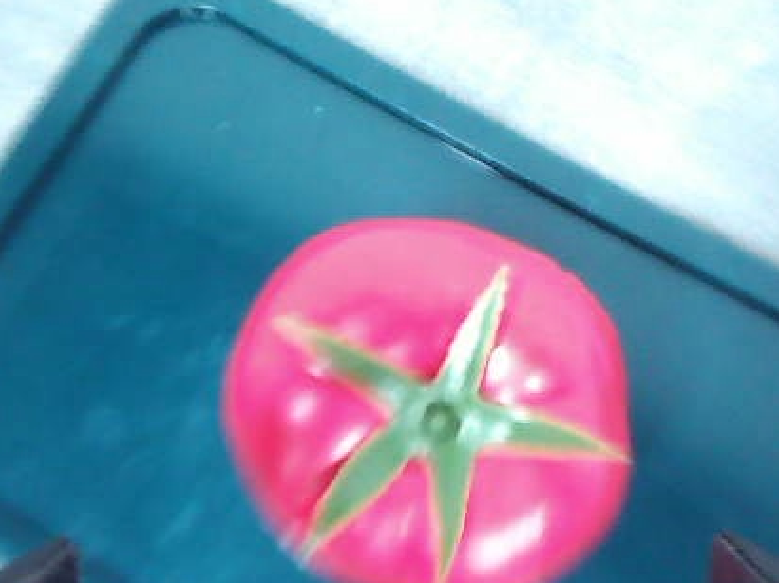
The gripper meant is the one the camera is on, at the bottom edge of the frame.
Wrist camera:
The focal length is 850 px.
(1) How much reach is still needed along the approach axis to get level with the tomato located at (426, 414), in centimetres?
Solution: about 2.9 centimetres
